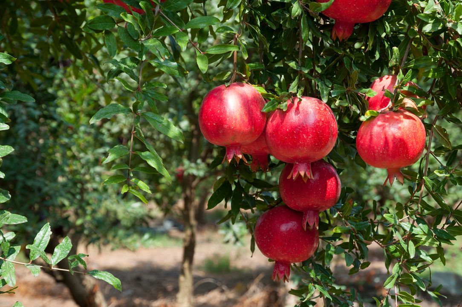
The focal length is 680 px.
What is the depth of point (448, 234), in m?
0.896
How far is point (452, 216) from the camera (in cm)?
93.4
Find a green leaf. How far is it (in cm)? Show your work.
Position in the image: (164, 126)
Edges: (143, 113), (183, 140)
Span in pixels = √((183 − 143)² + (140 − 113)²) = 48 px
True span ≈ 6.2 cm
Depth = focal length × true span ÷ span in pixels = 680 × 6.2 ÷ 48 = 87.8 cm
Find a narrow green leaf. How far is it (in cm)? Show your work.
Position in the image: (106, 278)
Edges: (90, 270), (121, 285)
Span in pixels = √((121 − 90)² + (285 − 270)²) = 34 px
True span ≈ 4.5 cm
Depth = focal length × true span ÷ span in pixels = 680 × 4.5 ÷ 34 = 90.0 cm
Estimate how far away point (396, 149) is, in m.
0.828
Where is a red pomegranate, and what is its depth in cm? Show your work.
Position in the image: (301, 133)
Edges: (289, 177), (317, 99)
Span in pixels = √((317 − 289)² + (177 − 99)²) = 83 px
True span ≈ 10.0 cm
Depth = focal length × true span ÷ span in pixels = 680 × 10.0 ÷ 83 = 81.9 cm
